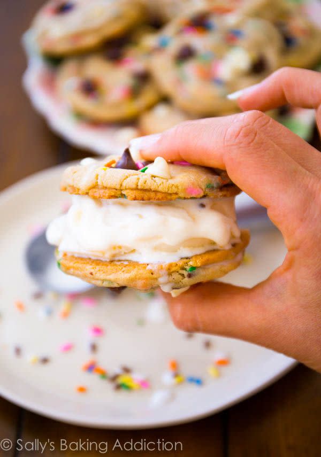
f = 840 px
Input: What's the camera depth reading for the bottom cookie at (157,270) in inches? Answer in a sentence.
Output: I'd say 12.0 in.
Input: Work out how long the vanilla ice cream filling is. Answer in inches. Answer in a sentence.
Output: It measures roughly 2.8 in.
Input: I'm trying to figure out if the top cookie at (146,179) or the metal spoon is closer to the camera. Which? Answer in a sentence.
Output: The closer one is the top cookie.
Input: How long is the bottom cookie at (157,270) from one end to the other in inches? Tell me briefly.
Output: Roughly 2.6 in at its longest.
